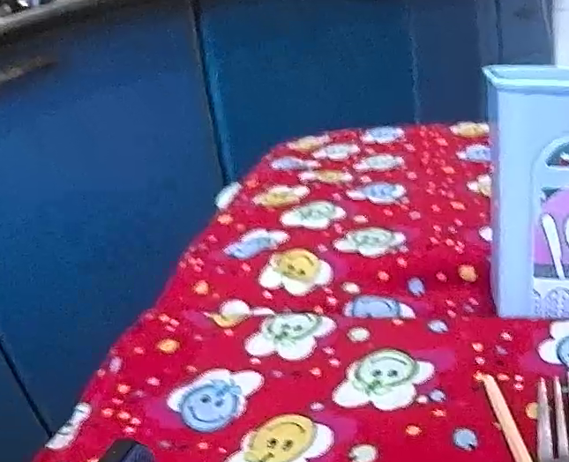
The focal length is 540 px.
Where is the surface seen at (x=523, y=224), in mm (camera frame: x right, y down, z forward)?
(103, -4, 221)

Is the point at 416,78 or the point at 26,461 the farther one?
the point at 416,78

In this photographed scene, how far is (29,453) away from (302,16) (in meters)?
0.738

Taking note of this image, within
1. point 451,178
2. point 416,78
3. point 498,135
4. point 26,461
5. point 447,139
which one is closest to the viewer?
point 498,135

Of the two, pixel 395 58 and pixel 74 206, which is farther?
pixel 395 58

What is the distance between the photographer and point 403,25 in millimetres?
975

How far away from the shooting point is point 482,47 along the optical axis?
3.865ft

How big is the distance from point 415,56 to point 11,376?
891mm

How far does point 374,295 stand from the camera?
0.294m

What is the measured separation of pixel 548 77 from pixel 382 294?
14.5 centimetres

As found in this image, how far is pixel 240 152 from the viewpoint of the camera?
791 mm

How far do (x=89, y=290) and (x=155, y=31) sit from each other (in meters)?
0.334

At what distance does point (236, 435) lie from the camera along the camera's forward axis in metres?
0.204

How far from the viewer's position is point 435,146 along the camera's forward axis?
47.0 centimetres

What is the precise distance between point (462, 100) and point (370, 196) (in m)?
0.893

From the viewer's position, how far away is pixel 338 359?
0.233m

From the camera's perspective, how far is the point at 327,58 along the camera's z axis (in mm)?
861

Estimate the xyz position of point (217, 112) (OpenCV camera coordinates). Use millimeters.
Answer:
(-97, -165, 749)

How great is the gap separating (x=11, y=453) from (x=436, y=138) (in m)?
0.639

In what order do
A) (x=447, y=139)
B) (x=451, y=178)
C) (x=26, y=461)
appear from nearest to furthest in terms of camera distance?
(x=451, y=178) < (x=447, y=139) < (x=26, y=461)

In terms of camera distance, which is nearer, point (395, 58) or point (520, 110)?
point (520, 110)

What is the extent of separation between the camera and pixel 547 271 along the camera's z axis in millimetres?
221

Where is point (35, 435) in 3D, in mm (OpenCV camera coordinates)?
(-342, 256, 636)
